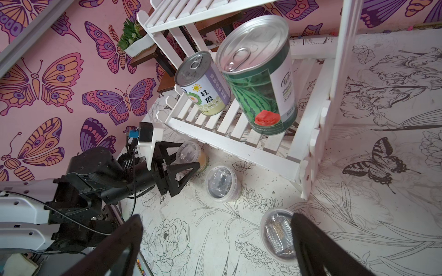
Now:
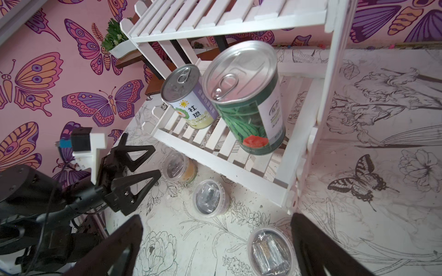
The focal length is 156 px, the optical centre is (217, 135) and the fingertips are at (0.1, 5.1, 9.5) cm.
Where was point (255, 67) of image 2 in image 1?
[267, 39]
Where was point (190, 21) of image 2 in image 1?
[203, 4]
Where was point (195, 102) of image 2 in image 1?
[208, 86]
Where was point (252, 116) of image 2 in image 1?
[265, 87]
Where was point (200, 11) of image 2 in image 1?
out of view
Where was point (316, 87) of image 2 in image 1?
[328, 67]
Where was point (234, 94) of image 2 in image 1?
[246, 64]
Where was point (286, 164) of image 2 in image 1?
[299, 141]
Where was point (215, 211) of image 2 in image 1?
[227, 195]
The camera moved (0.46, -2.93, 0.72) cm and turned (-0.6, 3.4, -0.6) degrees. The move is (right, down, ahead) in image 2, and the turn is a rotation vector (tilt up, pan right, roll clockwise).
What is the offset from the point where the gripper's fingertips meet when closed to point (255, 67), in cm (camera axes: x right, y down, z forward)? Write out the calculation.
Same point in image 1: (267, 39)
Lens distortion: small
With the camera's turn undone = (267, 39) rotated by (0.6, -3.4, 0.6) degrees = (258, 39)
Parallax in y = 39 − 67 = -28 px
Pixels from centre = 39 − 135 = -96 px
Depth = (focal length × move down − pixels from centre × move ahead) ÷ parallax = (156 × (-2.93) − (-96) × 0.72) ÷ (-28) = (-457.08 − (-69.12)) ÷ (-28) = -387.96 ÷ (-28) = 13.9 cm
Right of the camera ≈ 3.4 cm
Down from the camera ≈ -5.7 cm
From the fingertips = (right, down, depth) − fingertips = (3.4, -5.7, 13.9) − (0.1, 5.1, 9.5) = (3.3, -10.8, 4.4) cm
Would closing now pinch that exact spot? no
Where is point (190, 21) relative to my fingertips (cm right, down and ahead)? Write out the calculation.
Same point in image 1: (203, 4)
Lens distortion: small
With the camera's turn undone = (203, 4) rotated by (0.6, -3.4, 0.6) degrees = (195, 0)
Parallax in y = 0 − 21 = -21 px
Pixels from centre = 0 − 135 = -135 px
Depth = (focal length × move down − pixels from centre × move ahead) ÷ parallax = (156 × (-2.93) − (-135) × 0.72) ÷ (-21) = (-457.08 − (-97.2)) ÷ (-21) = -359.88 ÷ (-21) = 17.1 cm
Right of the camera ≈ -2.9 cm
Down from the camera ≈ -11.7 cm
From the fingertips = (right, down, depth) − fingertips = (-2.9, -11.7, 17.1) − (0.1, 5.1, 9.5) = (-3.0, -16.8, 7.6) cm
Would closing now pinch that exact spot? no
